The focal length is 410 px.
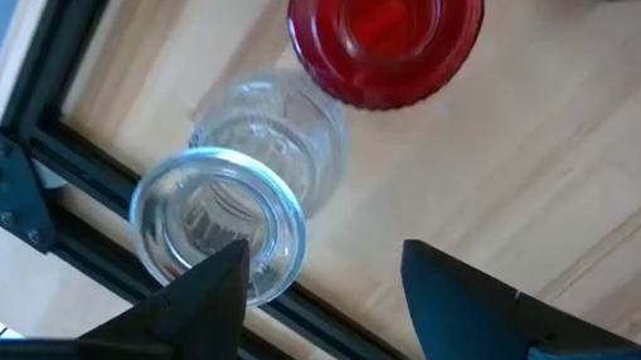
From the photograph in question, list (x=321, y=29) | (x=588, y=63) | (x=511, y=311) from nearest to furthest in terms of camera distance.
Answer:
(x=511, y=311) → (x=321, y=29) → (x=588, y=63)

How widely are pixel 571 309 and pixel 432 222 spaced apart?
105 mm

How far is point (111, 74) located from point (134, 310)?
0.683 ft

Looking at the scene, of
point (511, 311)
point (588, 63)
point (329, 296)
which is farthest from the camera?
point (329, 296)

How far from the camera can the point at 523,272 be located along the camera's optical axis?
255mm

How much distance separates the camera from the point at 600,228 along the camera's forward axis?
0.793 ft

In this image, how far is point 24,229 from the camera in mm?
246

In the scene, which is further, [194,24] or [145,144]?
[145,144]

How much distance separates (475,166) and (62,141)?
0.240 metres

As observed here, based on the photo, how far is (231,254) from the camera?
0.302 feet

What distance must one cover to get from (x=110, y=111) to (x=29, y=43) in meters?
0.053

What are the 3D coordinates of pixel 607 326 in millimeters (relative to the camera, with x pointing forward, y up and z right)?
(263, -92, 179)

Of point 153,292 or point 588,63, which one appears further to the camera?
point 153,292

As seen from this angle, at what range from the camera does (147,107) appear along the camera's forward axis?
0.236 m

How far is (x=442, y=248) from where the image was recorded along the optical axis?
9.99 inches

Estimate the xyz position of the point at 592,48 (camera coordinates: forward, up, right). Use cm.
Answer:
(21.1, 6.5, 13.4)

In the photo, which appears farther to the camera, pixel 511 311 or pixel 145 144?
pixel 145 144

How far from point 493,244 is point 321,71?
0.187 meters

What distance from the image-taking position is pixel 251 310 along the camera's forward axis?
0.271m

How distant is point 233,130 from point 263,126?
0.018 meters

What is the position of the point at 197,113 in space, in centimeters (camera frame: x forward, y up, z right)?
(23.5, 3.9, -7.2)

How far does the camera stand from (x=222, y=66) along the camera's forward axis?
225 mm

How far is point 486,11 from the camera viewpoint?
208 millimetres
